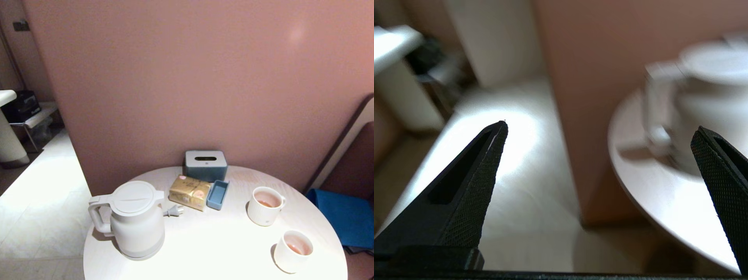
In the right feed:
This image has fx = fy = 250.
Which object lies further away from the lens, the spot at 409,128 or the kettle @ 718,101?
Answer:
The spot at 409,128.
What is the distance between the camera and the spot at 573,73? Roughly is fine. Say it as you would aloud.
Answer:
Seventy-five centimetres.
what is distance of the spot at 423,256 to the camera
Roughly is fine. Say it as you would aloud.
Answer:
Six centimetres.
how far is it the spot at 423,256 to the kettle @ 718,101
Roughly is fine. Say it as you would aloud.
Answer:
Thirty-nine centimetres.
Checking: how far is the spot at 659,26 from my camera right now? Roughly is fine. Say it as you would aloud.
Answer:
Sixty-four centimetres.
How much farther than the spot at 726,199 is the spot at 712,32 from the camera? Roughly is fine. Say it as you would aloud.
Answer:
Fifty-four centimetres.
